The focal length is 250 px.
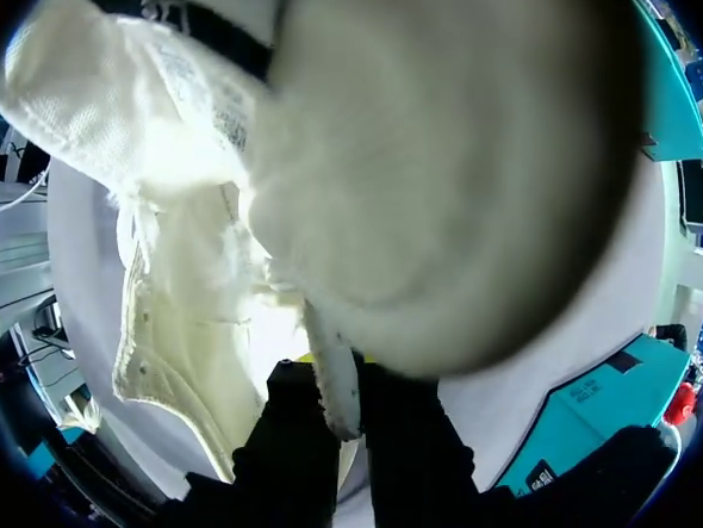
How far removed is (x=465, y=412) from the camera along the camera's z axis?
7.31 inches

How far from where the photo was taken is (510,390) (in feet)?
0.60

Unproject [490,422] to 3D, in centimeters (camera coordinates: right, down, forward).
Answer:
(14.0, 16.5, 19.1)

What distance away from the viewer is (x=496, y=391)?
18.3 centimetres

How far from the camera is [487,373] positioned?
0.582 ft

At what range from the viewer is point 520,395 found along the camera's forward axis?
18.7cm

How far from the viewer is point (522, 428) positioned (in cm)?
19.9

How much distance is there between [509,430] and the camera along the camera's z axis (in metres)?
0.20

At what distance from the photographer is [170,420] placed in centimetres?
18.5

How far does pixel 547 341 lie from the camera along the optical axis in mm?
176
